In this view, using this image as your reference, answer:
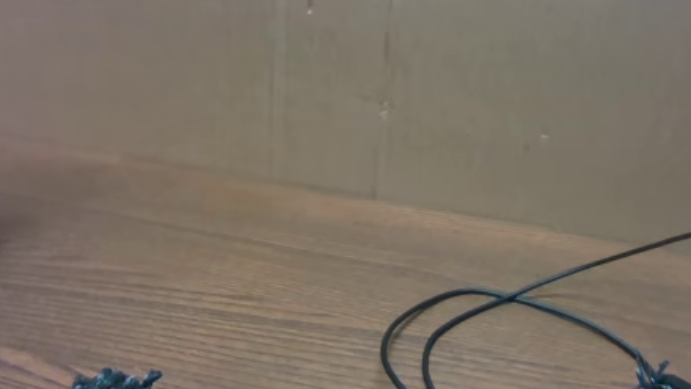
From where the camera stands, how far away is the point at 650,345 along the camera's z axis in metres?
0.399

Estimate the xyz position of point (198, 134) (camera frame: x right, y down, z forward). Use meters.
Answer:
(-0.196, -0.081, 0.716)

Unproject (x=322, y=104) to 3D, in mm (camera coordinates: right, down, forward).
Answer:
(-26, -111, 643)

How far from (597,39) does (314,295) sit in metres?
0.391

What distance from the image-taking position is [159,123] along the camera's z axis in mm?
731

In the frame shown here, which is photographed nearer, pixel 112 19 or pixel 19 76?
pixel 112 19

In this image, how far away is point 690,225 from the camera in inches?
21.27

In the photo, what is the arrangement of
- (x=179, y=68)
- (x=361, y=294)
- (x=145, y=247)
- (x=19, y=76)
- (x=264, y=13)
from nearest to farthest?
(x=361, y=294), (x=145, y=247), (x=264, y=13), (x=179, y=68), (x=19, y=76)

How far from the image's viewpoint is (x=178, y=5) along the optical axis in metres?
0.665

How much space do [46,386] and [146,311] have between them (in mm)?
92

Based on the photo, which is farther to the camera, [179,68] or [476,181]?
[179,68]

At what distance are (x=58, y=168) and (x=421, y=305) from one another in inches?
21.40

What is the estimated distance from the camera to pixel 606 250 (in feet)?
1.810

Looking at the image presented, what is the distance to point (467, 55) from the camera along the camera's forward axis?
0.567 m

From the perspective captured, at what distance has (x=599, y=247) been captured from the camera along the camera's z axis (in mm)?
559

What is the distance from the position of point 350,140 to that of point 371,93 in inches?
2.57

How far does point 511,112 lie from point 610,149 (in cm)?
11.8

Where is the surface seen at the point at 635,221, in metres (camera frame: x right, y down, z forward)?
(0.338, 0.032, 0.561)

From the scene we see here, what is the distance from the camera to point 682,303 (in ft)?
1.493

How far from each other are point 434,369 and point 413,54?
1.190 feet

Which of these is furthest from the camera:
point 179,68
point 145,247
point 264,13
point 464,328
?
point 179,68

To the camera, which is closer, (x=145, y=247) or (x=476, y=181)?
(x=145, y=247)

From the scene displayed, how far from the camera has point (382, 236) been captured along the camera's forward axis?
0.570 metres
